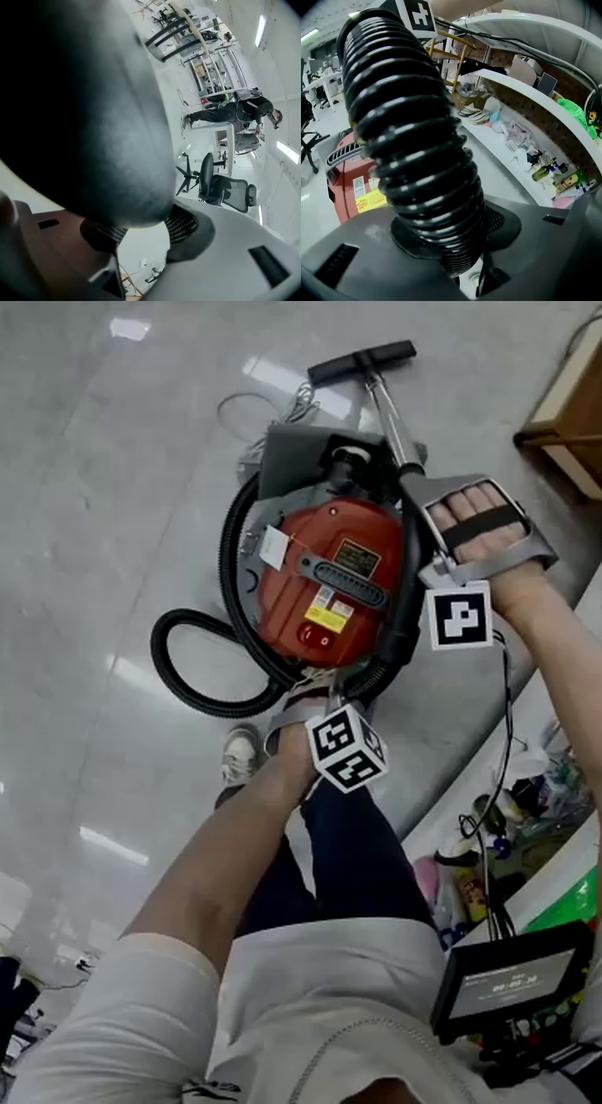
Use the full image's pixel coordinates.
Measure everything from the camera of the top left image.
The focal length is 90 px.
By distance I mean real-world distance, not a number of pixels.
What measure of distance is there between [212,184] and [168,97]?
1.438m

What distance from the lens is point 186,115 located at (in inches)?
64.82

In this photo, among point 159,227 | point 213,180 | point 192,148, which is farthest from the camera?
point 192,148

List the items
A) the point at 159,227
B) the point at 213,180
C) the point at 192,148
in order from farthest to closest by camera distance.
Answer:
the point at 192,148, the point at 213,180, the point at 159,227

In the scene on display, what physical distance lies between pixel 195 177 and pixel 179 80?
6.438ft

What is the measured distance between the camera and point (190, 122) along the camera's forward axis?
5.556ft

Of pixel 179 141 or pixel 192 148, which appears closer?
pixel 179 141

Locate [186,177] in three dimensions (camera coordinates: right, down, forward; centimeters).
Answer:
(52.8, 38.7, 121.5)

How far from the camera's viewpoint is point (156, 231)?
0.902 metres

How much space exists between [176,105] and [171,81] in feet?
1.638

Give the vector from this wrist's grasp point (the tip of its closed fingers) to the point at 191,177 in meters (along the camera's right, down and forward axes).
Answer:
(0.611, 0.337, 1.086)

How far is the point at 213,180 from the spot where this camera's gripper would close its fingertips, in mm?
1472

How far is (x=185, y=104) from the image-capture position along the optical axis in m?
1.676

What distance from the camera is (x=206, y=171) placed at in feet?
2.839

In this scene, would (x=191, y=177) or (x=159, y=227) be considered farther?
(x=191, y=177)

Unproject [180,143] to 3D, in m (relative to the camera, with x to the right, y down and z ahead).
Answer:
(0.486, -0.109, 1.390)

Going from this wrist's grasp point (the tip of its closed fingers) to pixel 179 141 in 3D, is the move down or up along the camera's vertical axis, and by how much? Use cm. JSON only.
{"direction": "up", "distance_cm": 20.0}

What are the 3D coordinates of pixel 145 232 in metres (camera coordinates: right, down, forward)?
(-0.051, 0.910, 0.778)

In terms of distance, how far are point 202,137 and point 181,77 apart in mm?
1767

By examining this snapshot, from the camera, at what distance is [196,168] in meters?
1.933

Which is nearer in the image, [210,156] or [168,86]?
[210,156]

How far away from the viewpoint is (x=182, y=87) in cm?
168.7

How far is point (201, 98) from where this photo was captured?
3.016m

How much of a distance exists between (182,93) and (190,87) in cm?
91.3

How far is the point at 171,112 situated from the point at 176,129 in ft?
0.862

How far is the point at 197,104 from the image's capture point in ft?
8.115
